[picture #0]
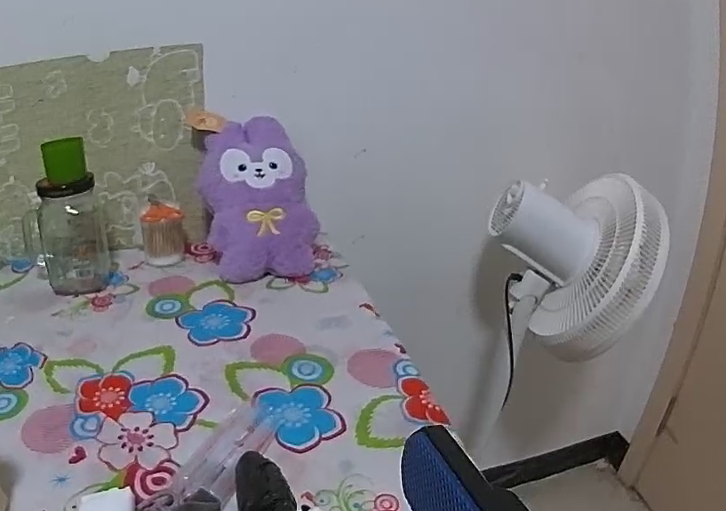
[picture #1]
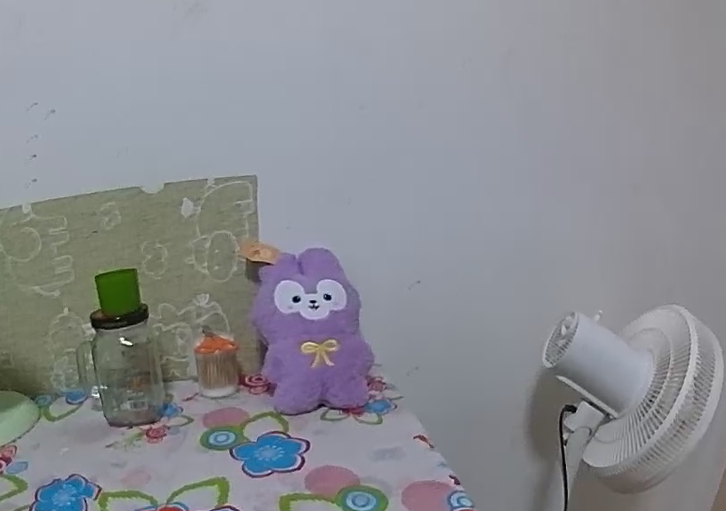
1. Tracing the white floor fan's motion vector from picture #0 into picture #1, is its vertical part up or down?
down
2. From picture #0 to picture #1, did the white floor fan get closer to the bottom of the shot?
yes
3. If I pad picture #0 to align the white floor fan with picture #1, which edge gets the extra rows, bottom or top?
top
